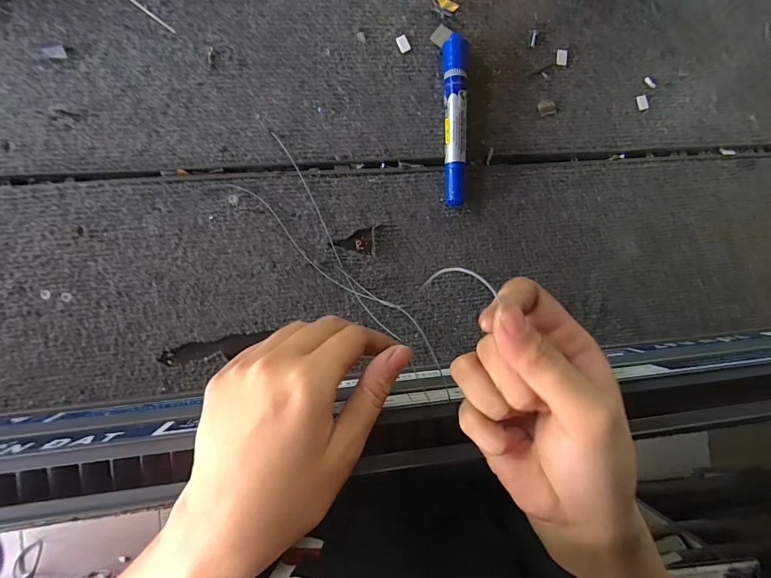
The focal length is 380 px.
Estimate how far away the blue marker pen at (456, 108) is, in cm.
31.7
